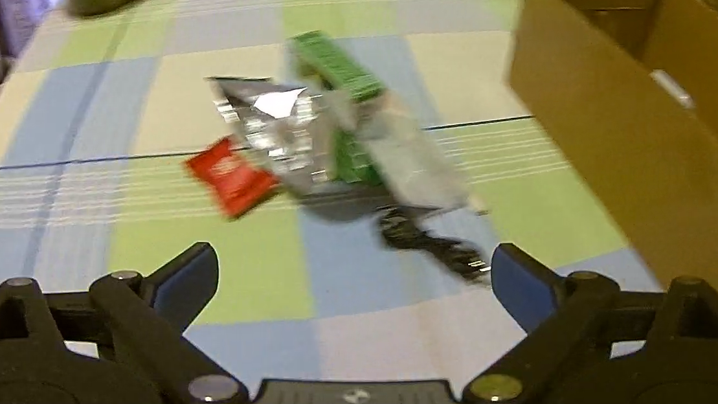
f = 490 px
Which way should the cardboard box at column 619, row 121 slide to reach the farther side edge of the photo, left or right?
left
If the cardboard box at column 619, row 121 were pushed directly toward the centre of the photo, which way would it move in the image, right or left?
left
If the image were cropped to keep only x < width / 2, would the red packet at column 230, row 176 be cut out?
no
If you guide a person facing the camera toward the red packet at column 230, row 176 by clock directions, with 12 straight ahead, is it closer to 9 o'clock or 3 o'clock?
3 o'clock
